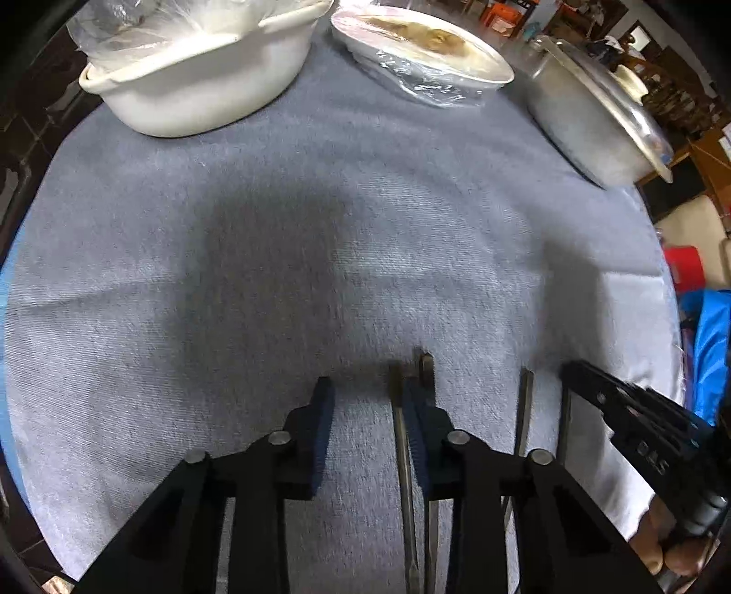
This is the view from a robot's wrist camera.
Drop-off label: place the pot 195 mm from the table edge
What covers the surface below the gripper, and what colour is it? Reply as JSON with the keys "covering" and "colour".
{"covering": "cloth", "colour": "grey"}
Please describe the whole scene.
A black two-fingered gripper is held over a table covered with a cloth. Along the far side are a white dish with clear plastic on it, a plate wrapped in plastic and a metal pot with a lid, while some thin sticks lie near the gripper. Another dark device is at the right, with part of a hand below it.
Compare point [452, 200] with point [240, 276]: which one is closer to the camera?
Point [240, 276]
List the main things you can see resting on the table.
White dish, plastic-wrapped plate, lidded metal pot, thin sticks
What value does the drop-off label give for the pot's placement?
195 mm
